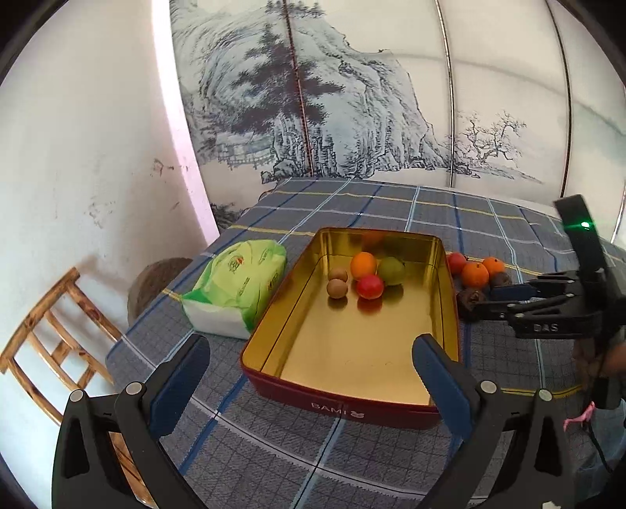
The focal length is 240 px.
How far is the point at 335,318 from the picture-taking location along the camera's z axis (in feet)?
0.887

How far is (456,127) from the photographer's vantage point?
0.580m

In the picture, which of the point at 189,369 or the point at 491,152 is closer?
the point at 189,369

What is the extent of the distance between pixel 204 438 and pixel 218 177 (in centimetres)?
95.1

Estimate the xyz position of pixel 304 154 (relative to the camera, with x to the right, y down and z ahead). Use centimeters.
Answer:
(-2.3, -38.6, 77.4)

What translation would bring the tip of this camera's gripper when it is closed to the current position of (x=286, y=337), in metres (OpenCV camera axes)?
(-0.027, 0.043, 0.124)

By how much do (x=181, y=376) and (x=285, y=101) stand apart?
2.742 feet

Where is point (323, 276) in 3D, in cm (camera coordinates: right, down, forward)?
(1.7, 1.4, 33.8)

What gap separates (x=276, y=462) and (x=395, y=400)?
0.116 meters

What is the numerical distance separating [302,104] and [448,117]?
0.479 metres

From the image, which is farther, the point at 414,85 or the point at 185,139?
the point at 185,139

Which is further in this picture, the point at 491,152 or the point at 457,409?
the point at 491,152

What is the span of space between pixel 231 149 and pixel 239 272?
0.740 m

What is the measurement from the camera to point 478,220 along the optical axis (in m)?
0.421

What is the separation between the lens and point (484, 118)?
0.516 metres

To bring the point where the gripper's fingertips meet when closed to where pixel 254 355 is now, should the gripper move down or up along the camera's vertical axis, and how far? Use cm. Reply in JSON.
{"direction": "down", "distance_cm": 4.6}

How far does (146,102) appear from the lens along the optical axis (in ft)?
2.035

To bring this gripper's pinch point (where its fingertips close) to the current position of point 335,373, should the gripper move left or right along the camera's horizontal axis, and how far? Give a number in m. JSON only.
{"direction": "right", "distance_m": 0.024}

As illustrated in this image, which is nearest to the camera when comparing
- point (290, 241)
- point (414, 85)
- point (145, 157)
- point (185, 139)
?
point (290, 241)

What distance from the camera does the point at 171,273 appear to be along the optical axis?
844 millimetres

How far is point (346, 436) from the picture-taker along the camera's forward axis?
16.0 centimetres

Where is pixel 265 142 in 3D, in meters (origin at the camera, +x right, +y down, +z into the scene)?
(-0.165, -0.444, 0.774)

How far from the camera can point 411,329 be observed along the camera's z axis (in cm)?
24.3

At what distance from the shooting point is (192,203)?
994mm

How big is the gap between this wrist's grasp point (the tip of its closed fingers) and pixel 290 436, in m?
0.114

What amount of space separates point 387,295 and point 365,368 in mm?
107

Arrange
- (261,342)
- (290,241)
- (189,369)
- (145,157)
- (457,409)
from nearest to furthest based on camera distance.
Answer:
(457,409) → (189,369) → (261,342) → (290,241) → (145,157)
